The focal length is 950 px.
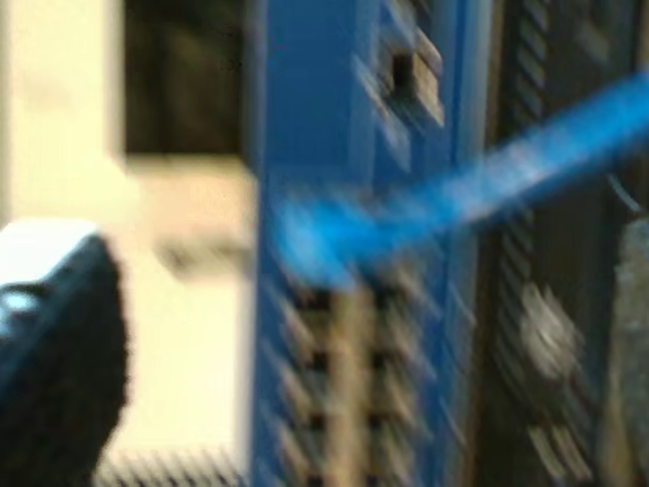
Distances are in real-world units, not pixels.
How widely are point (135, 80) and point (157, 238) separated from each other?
54.7cm

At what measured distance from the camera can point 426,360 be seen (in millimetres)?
204

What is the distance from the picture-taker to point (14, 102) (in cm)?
261.4

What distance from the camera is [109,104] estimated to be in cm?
263.2

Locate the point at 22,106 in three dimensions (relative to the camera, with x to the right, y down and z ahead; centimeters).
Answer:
(-79.4, -36.4, 261.9)

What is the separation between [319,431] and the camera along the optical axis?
208 mm

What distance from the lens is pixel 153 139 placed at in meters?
2.499

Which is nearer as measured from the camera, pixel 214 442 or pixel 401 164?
pixel 401 164

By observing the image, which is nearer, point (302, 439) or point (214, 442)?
point (302, 439)

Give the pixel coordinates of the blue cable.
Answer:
(623, 109)

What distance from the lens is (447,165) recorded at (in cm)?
19.6

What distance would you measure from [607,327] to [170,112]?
2.365 meters

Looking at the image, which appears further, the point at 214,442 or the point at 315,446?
the point at 214,442

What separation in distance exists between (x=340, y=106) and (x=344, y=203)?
20 mm

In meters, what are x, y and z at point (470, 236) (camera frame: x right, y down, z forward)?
(0.030, -0.001, 0.195)

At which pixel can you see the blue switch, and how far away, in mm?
[340, 60], 192 mm

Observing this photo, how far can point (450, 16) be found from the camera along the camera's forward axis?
0.190m

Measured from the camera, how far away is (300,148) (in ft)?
0.636
